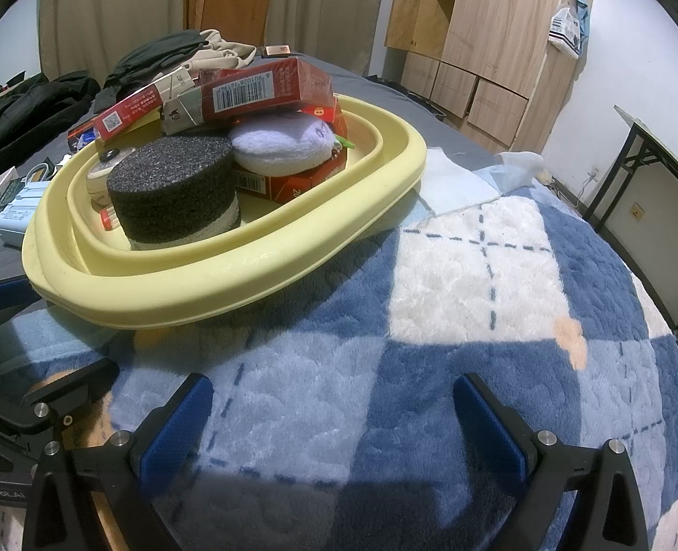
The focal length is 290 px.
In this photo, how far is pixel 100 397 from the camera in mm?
91

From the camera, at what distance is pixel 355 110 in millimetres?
247

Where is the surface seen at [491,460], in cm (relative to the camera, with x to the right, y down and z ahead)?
(5.1, 6.0, 7.5)

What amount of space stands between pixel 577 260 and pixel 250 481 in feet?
0.796

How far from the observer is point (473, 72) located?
140.7cm

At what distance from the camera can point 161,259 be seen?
10.5 cm

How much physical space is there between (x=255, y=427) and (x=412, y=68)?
238.3 centimetres

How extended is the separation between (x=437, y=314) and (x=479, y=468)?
0.243ft

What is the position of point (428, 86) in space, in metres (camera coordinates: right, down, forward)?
(0.640, -1.336, 1.736)

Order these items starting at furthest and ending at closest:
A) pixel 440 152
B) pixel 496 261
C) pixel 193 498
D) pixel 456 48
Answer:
pixel 456 48
pixel 440 152
pixel 496 261
pixel 193 498

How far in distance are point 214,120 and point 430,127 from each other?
243 mm

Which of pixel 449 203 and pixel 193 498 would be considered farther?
pixel 449 203

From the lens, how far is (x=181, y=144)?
0.143m

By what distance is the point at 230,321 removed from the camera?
127 millimetres

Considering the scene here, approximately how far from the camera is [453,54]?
1460 millimetres

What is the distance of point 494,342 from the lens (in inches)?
5.02

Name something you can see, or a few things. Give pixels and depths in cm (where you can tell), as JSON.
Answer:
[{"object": "pale yellow basin", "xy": [246, 273], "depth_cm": 9.7}, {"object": "black-framed folding table", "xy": [639, 130]}]

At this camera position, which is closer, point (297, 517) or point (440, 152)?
point (297, 517)
